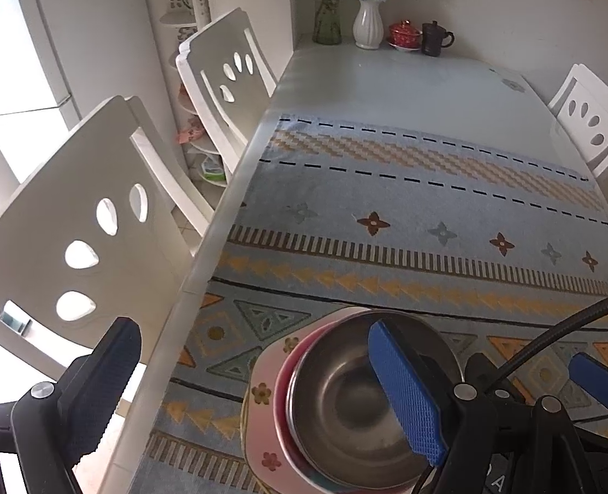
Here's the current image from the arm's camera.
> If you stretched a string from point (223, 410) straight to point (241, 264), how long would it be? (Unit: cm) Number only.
17.6
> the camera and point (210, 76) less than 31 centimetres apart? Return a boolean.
False
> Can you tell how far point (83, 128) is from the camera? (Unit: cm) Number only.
31.1
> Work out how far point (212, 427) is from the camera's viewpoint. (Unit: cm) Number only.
28.1
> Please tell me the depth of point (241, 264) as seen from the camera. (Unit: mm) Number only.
400
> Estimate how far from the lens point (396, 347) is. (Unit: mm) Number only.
105
